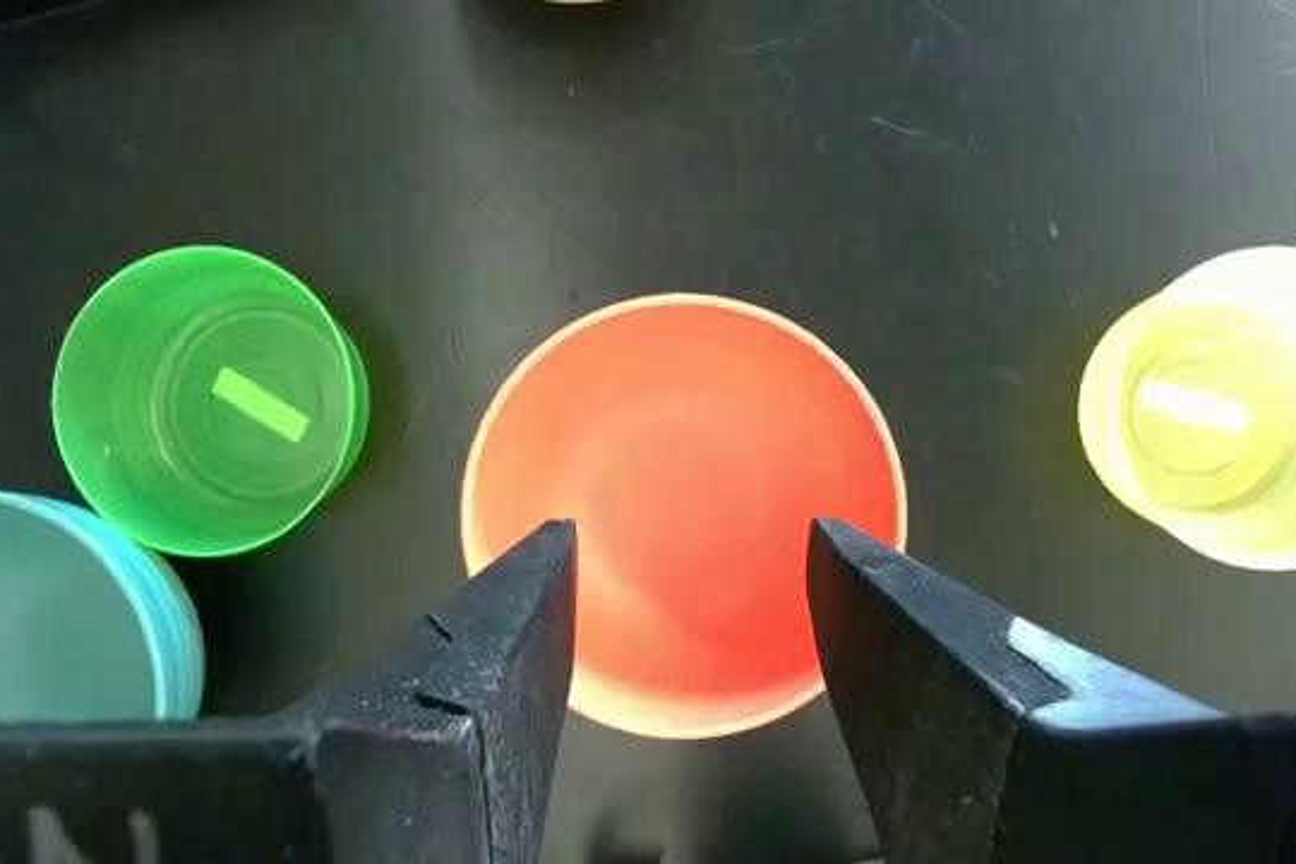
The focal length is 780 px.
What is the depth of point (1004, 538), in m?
0.330
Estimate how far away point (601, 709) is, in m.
0.265
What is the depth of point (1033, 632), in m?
0.072
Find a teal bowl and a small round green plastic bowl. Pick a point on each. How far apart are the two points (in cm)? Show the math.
Teal bowl: at (34, 620), depth: about 32.1 cm
Small round green plastic bowl: at (212, 385), depth: about 33.8 cm
Gap in the image plane: about 11.9 cm
Depth gap = 33.8 - 32.1 = 1.7 cm
Distance = sqrt(gap in the image plane^2 + depth gap^2) = sqrt(11.9^2 + 1.7^2) = 12.0 cm
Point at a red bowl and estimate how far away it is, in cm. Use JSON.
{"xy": [680, 430], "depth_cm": 31.7}
